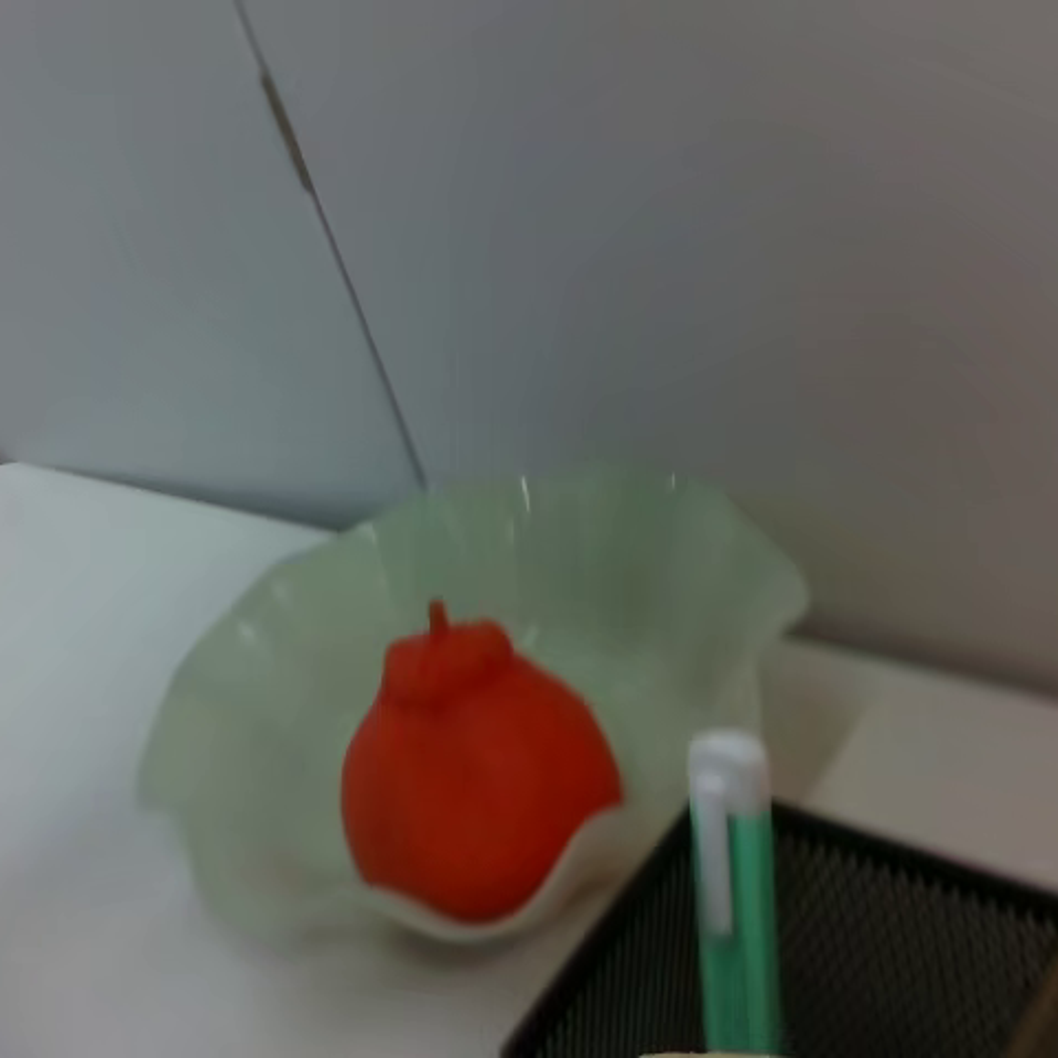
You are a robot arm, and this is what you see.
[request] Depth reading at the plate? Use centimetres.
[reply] The plate sits about 46.6 cm away.
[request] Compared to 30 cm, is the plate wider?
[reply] No.
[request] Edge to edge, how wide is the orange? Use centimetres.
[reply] Maybe 8.3 cm.
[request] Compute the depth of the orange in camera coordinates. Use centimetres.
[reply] 38.2 cm.
